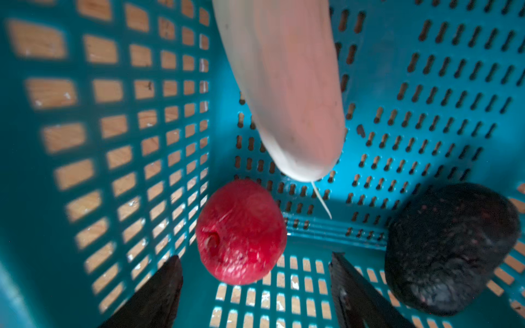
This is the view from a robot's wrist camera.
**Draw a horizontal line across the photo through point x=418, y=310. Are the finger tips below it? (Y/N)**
N

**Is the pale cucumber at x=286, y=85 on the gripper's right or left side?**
right

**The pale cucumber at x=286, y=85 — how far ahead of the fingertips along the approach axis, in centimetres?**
2 centimetres

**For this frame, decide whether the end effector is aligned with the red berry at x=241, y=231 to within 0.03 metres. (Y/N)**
Y

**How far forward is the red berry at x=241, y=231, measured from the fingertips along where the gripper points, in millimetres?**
11 millimetres

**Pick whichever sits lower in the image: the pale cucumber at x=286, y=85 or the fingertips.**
the fingertips

